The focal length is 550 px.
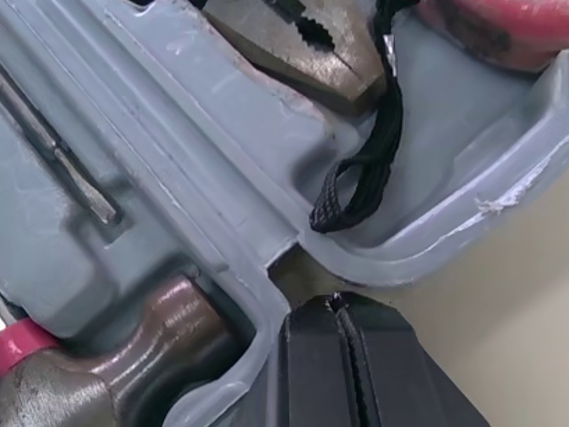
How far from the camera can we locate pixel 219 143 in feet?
0.35

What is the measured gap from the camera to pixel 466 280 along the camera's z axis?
109 mm

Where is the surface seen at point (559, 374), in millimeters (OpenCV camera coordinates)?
(52, 30, 101)

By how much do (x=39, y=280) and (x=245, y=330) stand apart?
4.3 cm

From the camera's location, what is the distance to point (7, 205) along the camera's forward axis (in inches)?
4.45

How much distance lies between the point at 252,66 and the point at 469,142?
46mm

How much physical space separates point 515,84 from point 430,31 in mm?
21

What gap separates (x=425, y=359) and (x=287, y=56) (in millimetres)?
68

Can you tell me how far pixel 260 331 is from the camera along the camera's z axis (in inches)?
3.61

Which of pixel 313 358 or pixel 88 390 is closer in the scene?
pixel 313 358

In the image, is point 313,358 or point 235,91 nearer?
point 313,358

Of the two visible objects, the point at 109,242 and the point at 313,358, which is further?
the point at 109,242

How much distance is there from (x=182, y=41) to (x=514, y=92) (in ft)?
0.23

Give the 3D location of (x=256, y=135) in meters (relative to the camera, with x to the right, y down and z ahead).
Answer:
(-0.005, -0.015, 0.107)

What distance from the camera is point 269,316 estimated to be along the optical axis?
9.2 centimetres

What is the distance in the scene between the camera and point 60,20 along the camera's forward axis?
12.4 centimetres

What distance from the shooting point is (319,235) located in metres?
0.10

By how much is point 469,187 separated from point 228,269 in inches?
1.75

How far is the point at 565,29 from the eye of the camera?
0.10m

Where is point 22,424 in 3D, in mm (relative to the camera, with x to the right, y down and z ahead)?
(-47, 38, 94)

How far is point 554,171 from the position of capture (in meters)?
0.09
